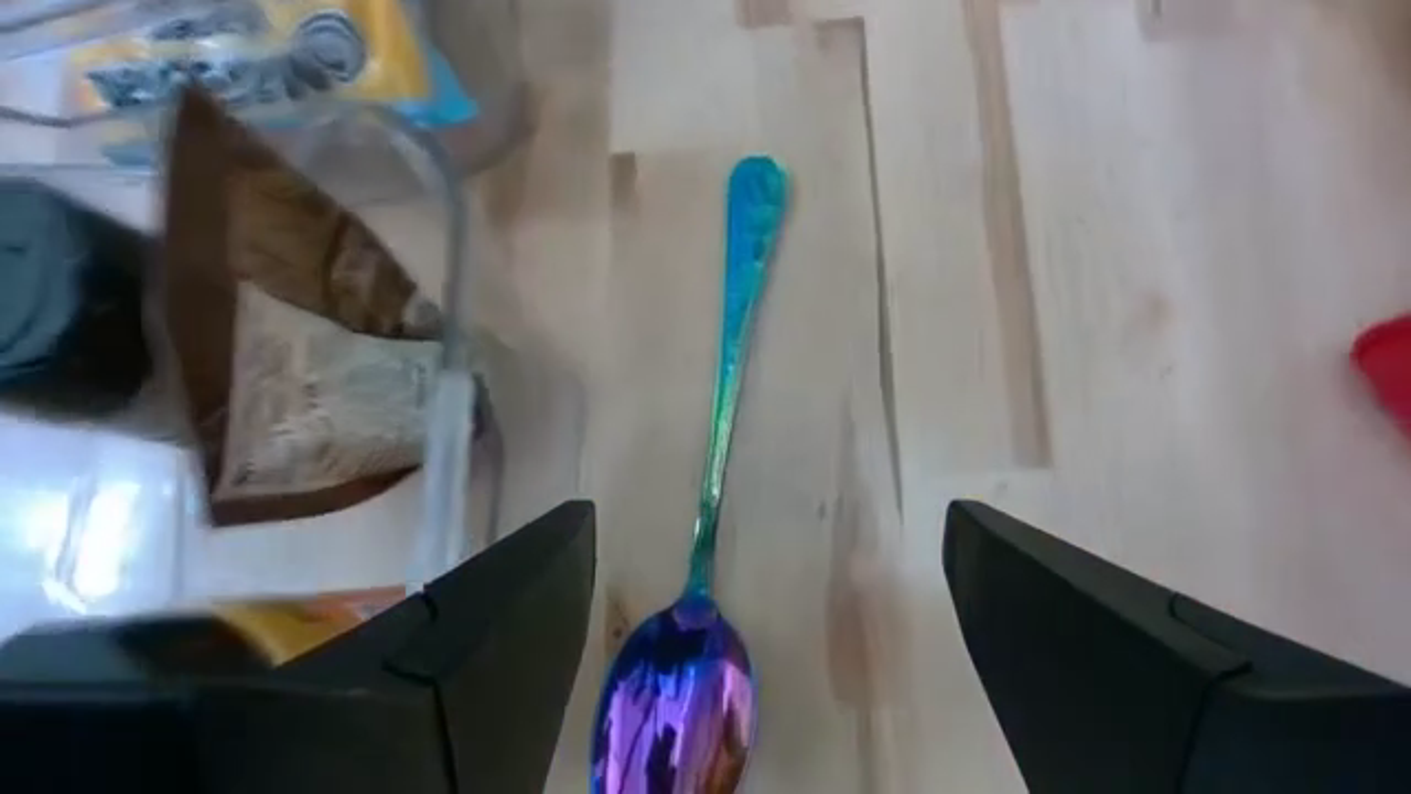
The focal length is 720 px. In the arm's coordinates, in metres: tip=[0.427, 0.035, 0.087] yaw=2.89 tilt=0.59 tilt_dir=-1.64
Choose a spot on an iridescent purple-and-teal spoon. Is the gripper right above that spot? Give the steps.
Iridescent purple-and-teal spoon: at (711, 508)
Going straight down, the gripper lands at: (790, 548)
Gap right in the image ≈ -0.024 m
Gap up in the image ≈ 0.011 m
Image right, in the arm's axes = (cos(yaw), sin(yaw)) = (cos(2.89), sin(2.89)) = (-0.969, 0.249)
Image up, in the arm's axes = (-sin(yaw), cos(yaw)) = (-0.249, -0.969)
Move = gap right × image right + gap up × image up = -0.024 × (-0.969, 0.249) + 0.011 × (-0.249, -0.969) = (0.021, -0.017) m
Goal = tip + move = (0.427, 0.035) + (0.021, -0.017) = (0.448, 0.018) m
Length of the move = √(0.021² + (-0.017)²) = 0.027 m
Lined up (within 0.02 m)? 0.027 ≥ 0.02, so no
